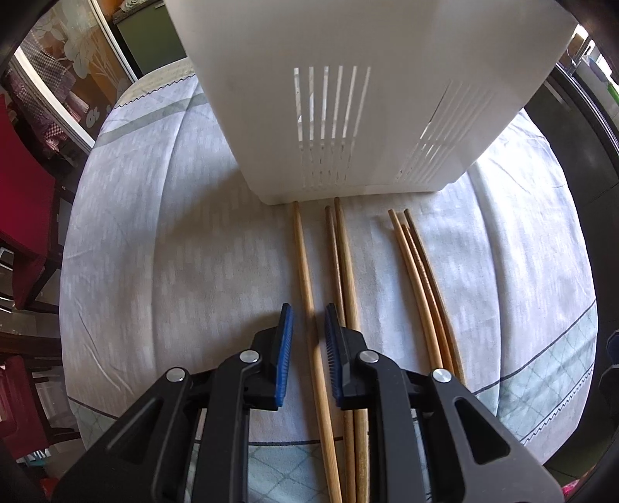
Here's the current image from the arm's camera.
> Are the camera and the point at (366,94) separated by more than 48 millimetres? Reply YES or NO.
YES
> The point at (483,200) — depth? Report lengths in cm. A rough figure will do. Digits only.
15
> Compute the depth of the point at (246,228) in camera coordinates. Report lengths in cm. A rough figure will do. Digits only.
14
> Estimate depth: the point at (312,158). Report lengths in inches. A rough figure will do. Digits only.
4
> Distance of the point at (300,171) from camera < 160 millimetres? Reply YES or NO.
YES
